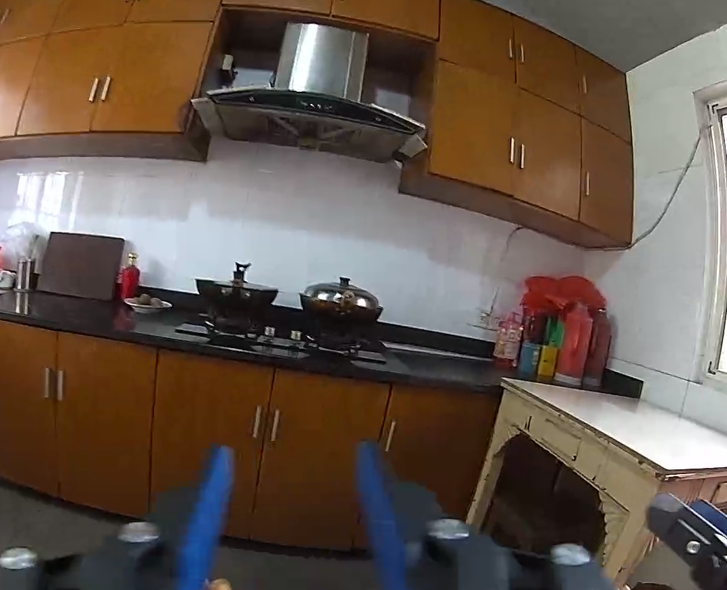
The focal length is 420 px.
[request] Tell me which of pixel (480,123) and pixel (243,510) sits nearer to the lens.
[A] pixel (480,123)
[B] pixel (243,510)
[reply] [B]
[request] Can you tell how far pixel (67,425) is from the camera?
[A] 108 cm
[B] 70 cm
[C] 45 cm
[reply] [A]
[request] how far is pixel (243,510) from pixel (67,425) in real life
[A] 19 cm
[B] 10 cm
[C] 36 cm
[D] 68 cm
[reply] [D]
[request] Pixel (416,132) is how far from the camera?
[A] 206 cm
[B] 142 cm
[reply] [B]
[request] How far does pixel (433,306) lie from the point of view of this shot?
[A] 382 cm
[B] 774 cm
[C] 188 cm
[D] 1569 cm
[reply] [C]
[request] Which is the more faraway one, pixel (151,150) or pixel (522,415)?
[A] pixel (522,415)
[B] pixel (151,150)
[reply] [B]
